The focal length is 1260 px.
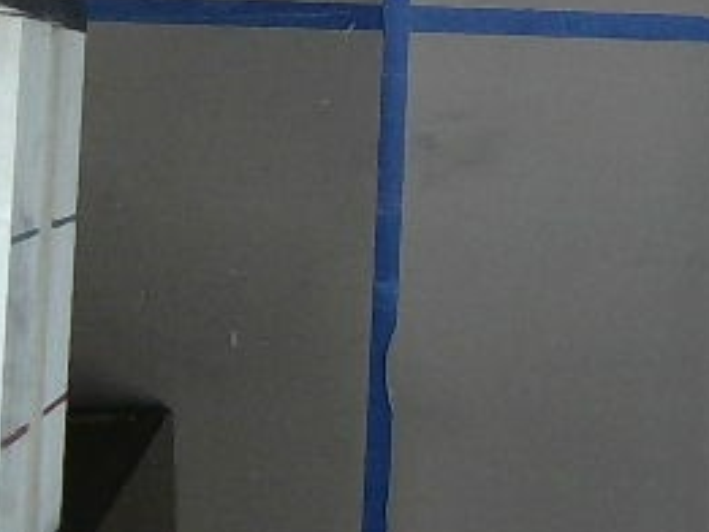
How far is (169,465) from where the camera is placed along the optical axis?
507mm

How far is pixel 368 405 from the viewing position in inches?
19.85

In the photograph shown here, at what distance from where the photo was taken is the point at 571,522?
1.670ft

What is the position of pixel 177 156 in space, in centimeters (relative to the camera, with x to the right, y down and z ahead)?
(-6.8, -4.3, 48.9)

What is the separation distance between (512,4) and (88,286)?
0.197 m

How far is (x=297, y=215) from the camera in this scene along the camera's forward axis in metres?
0.491

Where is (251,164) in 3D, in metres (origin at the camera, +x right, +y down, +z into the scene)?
(-0.040, -0.039, 0.488)

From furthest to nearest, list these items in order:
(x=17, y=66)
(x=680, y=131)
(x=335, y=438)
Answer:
(x=335, y=438) > (x=680, y=131) > (x=17, y=66)

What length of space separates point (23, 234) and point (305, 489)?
21.3 cm

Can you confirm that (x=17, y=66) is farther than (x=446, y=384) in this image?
No

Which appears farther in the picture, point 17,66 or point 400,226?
point 400,226

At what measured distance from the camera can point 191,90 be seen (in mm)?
483

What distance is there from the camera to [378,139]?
483 mm

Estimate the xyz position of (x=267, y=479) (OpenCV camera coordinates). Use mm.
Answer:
(-34, 83, 512)

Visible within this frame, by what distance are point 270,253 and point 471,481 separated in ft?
0.394

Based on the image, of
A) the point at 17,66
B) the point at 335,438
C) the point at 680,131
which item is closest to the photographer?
the point at 17,66

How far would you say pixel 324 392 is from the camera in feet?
1.653

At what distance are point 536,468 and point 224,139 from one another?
178mm

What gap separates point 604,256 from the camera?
48.7 cm

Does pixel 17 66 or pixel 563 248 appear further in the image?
pixel 563 248

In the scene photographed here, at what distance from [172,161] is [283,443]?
0.119 m

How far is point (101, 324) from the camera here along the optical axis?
504 mm

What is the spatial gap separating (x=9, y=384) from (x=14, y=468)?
0.082 feet
